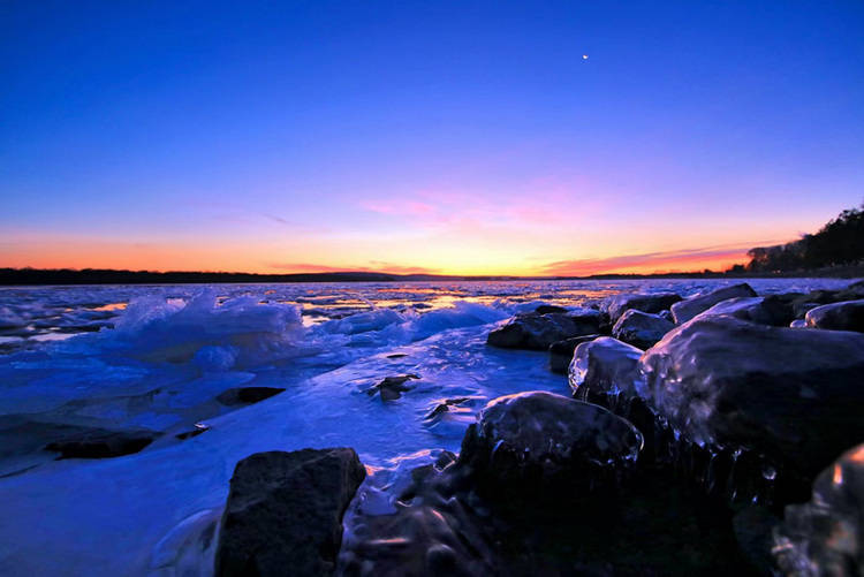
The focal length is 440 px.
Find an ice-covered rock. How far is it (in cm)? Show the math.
Location: (547, 447)
Edges: (460, 454), (642, 442)
Span in pixels = sqrt((642 - 460)^2 + (454 - 442)^2) = 182 px
Real span: about 50.0 cm
Distance = focal length * real span / span in pixels = 440 * 50.0 / 182 = 120.9 cm
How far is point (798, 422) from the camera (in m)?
1.019
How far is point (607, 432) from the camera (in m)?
1.208
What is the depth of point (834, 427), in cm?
100.0
